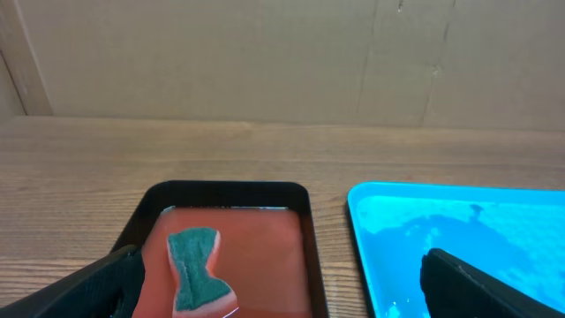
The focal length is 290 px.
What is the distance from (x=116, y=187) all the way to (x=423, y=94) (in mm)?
592

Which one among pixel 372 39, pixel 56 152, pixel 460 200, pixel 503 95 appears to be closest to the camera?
pixel 460 200

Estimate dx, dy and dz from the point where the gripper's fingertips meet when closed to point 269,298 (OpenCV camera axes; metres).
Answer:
(-0.012, 0.093, 0.166)

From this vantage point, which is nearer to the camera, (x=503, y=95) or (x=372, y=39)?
(x=372, y=39)

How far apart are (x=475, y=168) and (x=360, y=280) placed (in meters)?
0.334

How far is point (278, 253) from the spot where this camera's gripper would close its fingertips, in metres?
0.221

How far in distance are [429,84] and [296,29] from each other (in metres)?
0.297

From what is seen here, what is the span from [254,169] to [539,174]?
47.2 cm

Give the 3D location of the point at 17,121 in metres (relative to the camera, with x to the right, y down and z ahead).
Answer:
(-0.548, -0.079, 0.583)

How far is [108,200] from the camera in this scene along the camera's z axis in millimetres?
375

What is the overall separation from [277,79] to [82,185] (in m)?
0.385

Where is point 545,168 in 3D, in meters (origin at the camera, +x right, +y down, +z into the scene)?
(0.451, 0.015, 0.489)

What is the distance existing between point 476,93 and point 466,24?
14.5 cm

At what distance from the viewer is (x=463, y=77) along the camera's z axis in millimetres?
584

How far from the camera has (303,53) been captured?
22.12 inches

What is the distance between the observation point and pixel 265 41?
1.807 feet

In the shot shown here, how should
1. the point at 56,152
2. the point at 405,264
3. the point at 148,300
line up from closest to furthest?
the point at 148,300
the point at 405,264
the point at 56,152

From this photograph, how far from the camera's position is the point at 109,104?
61.4 centimetres

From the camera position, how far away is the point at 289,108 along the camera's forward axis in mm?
615

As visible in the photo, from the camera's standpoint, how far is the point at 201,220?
1.124 ft

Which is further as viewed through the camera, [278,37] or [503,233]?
[278,37]

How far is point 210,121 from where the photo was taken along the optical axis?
2.024 ft

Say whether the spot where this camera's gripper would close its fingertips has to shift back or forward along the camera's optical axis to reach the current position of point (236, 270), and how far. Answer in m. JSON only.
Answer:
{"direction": "forward", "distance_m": 0.190}

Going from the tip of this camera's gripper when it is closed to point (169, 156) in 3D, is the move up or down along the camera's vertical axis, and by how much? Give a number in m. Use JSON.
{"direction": "up", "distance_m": 0.039}

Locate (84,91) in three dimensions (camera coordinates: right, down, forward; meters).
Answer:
(-0.422, -0.144, 0.600)

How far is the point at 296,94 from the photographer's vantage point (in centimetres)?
60.0

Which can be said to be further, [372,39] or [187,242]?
[372,39]
